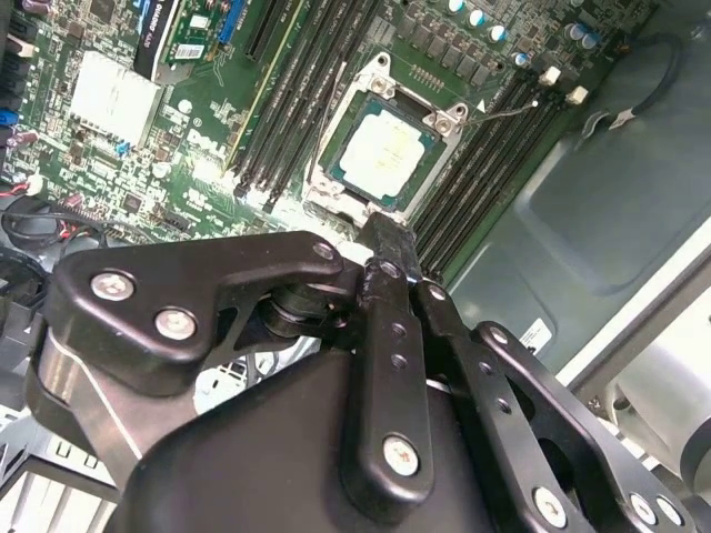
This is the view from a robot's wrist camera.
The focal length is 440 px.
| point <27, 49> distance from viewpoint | 26.0 centimetres |
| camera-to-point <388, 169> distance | 28.2 centimetres |
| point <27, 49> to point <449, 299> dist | 29.2 centimetres |
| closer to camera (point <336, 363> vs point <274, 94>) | point <336, 363> |
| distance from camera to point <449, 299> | 13.5 centimetres |
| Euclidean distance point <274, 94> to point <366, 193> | 8.4 centimetres |
